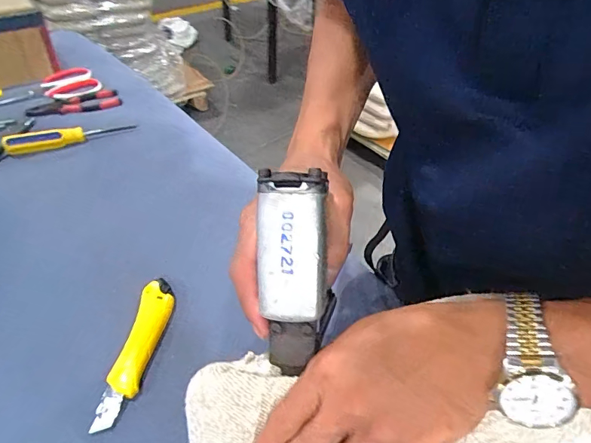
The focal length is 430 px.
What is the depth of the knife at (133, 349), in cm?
45.9
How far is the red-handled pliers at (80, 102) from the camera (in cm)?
76.2
